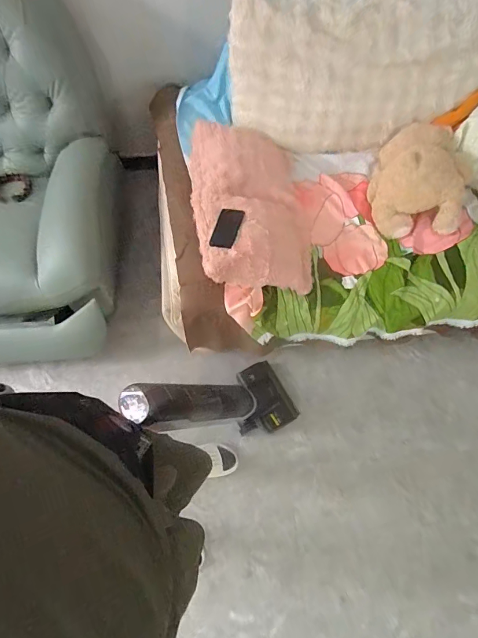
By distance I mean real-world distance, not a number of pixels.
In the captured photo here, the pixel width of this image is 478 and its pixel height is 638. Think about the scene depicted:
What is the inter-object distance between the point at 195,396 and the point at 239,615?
0.818 metres

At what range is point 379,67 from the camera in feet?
4.855

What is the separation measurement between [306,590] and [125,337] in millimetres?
1324

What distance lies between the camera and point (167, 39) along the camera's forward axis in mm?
1626

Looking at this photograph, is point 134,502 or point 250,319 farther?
point 250,319

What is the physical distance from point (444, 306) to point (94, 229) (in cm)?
146.6

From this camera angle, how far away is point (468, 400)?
5.446 feet

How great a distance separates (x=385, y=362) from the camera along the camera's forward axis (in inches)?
65.59

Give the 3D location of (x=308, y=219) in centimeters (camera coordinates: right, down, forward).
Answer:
(26.8, -37.4, 152.8)

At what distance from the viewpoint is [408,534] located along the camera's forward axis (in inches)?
52.89

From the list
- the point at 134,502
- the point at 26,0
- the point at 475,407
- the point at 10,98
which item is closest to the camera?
the point at 134,502

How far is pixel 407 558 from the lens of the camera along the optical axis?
4.234 ft

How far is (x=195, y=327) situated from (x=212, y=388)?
260 mm

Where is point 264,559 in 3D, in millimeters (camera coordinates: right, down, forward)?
(96, 903, 1320)

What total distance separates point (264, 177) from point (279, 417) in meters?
0.945

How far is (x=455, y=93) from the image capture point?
5.201ft

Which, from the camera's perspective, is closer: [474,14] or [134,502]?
[134,502]

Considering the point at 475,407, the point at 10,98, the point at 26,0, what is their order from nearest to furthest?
1. the point at 26,0
2. the point at 10,98
3. the point at 475,407

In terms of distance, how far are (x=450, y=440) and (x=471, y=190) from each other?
101.1cm

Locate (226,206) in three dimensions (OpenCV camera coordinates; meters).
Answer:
(-0.046, -0.388, 1.386)

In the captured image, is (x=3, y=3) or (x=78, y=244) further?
(x=78, y=244)

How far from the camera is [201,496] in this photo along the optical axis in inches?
56.51

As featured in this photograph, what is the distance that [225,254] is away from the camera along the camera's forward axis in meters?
1.281
